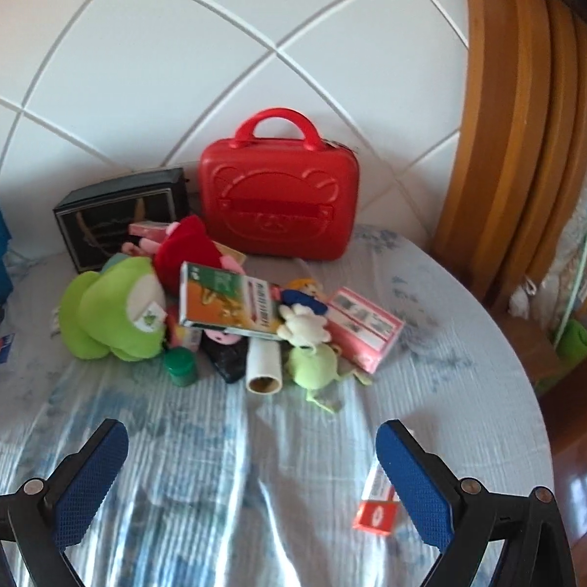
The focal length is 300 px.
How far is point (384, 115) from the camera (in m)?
0.50
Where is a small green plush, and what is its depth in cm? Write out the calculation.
Location: (312, 367)
Edges: (307, 393), (338, 359)
Apparent size = √((338 − 307)² + (393 − 359)²) = 46 px
Real size ≈ 6.0 cm
Depth = focal length × real size / apparent size = 300 × 6.0 / 46 = 39.1 cm
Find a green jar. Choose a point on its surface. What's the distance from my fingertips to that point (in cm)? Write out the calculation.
Where the fingertips would meet: at (255, 416), depth ≈ 12.9 cm
Green jar: at (180, 368), depth ≈ 38.8 cm
Forward = object depth − fingertip depth = 38.8 − 12.9 = 25.9 cm
Right of the fingertips ≈ -9.6 cm
Down from the fingertips ≈ 0.9 cm
Distance = √(forward² + right² + down²) = √(25.9² + (-9.6)² + 0.9²) = 27.6 cm
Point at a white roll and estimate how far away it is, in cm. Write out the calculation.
Location: (265, 371)
Edges: (246, 366), (282, 366)
Apparent size = 282 − 246 = 36 px
Real size ≈ 4.6 cm
Depth = focal length × real size / apparent size = 300 × 4.6 / 36 = 38.3 cm
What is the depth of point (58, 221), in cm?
51.1
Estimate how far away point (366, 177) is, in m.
0.62
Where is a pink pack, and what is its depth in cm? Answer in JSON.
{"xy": [361, 327], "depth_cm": 40.6}
